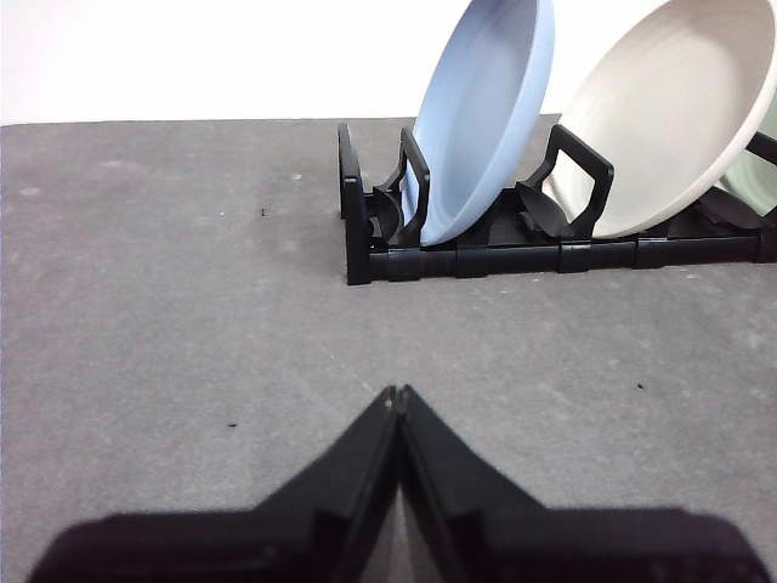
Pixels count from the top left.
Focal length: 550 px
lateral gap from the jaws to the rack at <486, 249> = 6 cm to the right
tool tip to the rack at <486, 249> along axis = 26 cm
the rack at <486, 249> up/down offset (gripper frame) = 4 cm down
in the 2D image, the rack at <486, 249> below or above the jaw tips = above
